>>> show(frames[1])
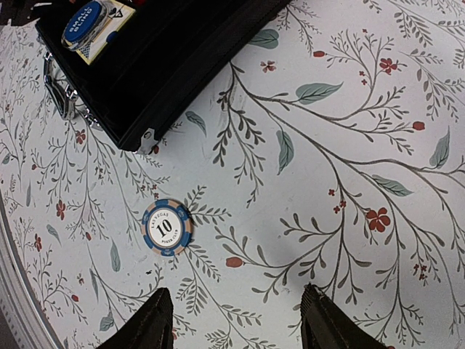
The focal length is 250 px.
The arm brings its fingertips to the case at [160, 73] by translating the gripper 58 mm left, 82 mm up and 131 mm forward.
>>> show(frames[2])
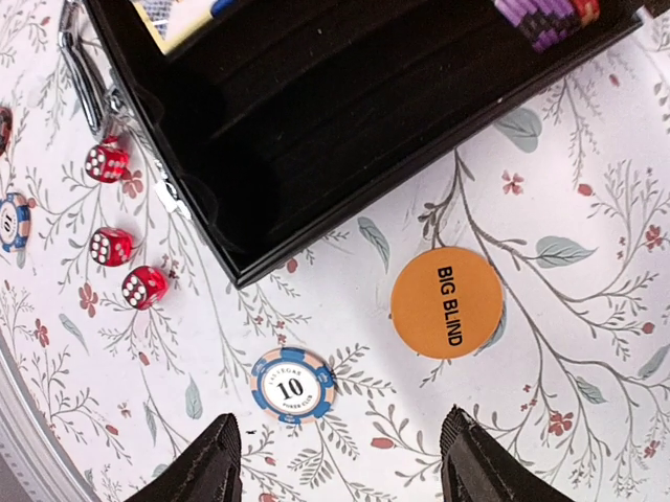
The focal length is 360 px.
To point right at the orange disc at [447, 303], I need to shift 44 mm right and 7 mm up.
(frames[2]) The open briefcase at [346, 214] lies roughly 67 mm from the fingertips.
